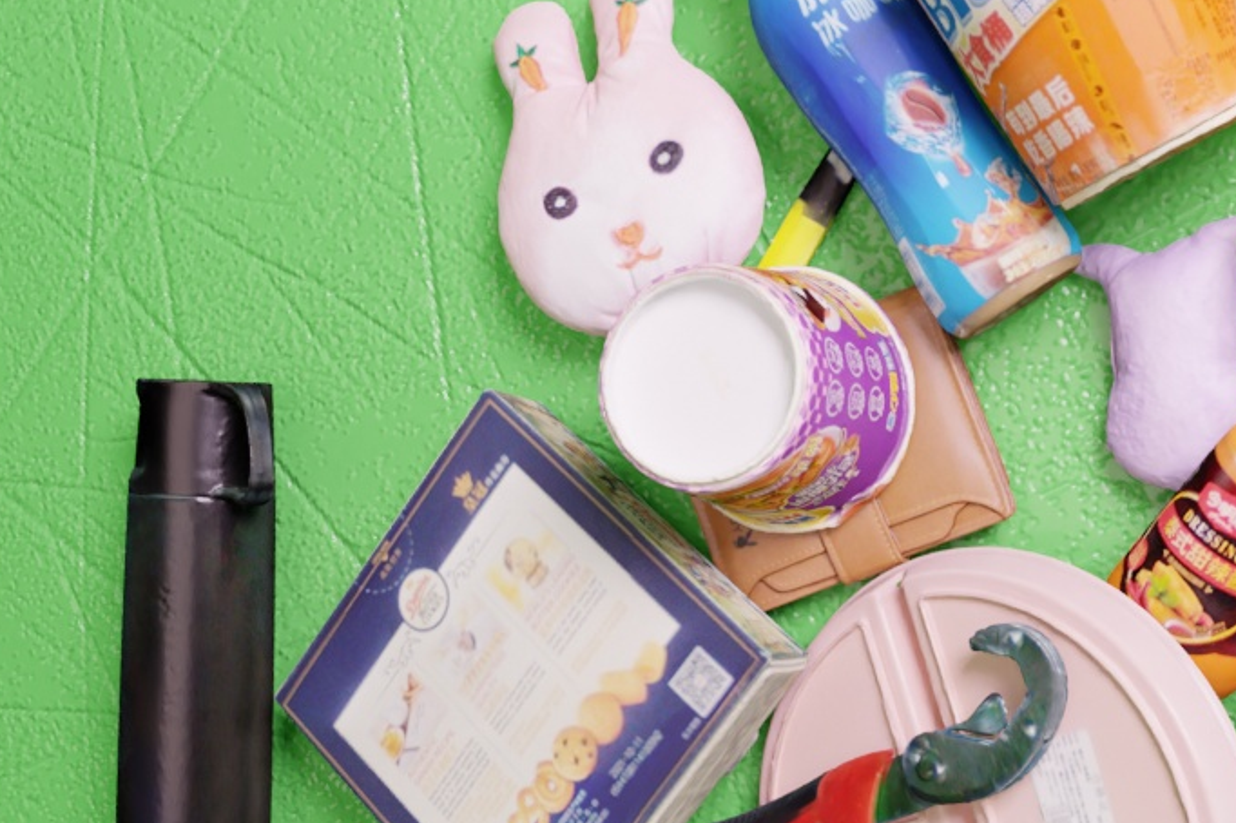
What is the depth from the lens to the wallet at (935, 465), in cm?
70.1
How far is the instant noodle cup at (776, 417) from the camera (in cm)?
64.5
